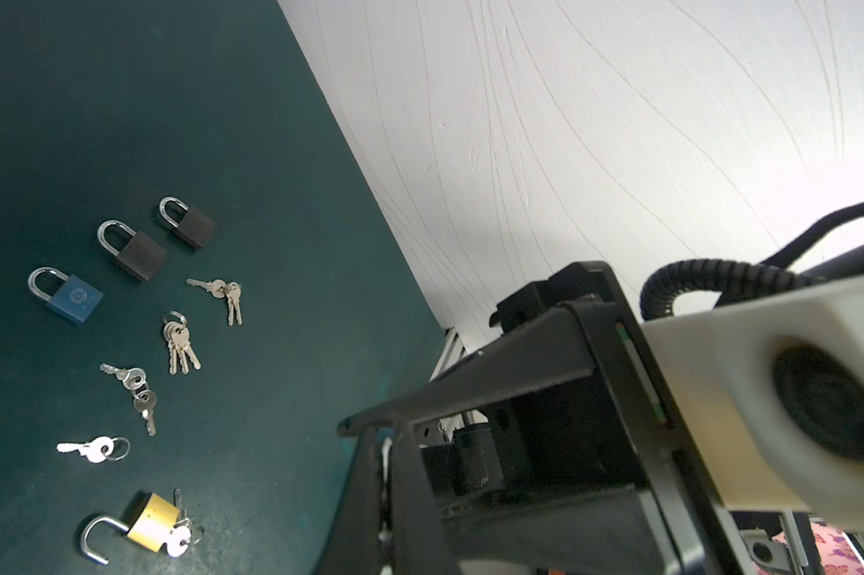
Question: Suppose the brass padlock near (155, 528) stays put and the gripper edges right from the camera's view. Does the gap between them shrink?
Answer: no

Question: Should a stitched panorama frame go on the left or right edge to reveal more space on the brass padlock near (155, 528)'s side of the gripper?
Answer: left

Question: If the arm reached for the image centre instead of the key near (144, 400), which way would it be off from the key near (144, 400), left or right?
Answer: right

